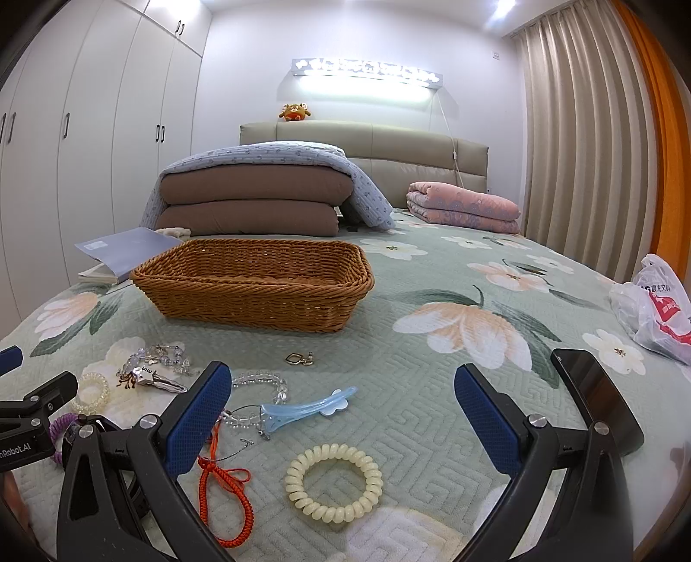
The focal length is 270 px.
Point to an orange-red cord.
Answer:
(224, 481)

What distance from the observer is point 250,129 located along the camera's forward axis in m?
1.580

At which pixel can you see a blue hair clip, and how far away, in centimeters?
(307,409), 17.7 centimeters

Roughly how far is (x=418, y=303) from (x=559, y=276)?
55.8cm

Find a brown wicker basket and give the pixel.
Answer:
(255,281)

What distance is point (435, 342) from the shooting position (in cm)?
27.4

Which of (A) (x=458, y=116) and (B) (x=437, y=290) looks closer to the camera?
(B) (x=437, y=290)

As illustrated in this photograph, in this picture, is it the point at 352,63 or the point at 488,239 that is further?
the point at 352,63

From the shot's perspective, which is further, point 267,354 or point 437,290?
point 437,290

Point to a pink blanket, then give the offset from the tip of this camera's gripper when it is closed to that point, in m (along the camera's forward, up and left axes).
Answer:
(467, 208), offset (1.120, 0.459, -0.647)

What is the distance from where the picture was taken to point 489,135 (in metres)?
1.735

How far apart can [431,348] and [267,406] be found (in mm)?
174

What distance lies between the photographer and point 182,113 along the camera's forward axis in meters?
1.452

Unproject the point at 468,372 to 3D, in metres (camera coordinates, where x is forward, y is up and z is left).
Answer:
(0.096, -0.034, -0.051)

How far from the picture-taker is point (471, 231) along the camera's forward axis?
1.176 meters

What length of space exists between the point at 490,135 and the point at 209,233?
2.246 m

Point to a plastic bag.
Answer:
(657,307)

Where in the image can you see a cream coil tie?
(334, 483)

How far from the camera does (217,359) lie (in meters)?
0.226

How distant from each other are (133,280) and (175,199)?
2.044 feet

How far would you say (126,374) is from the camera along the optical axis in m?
0.179

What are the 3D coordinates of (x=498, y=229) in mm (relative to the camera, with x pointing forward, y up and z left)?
(1282, 327, -862)

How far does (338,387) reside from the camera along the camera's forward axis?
0.683 ft
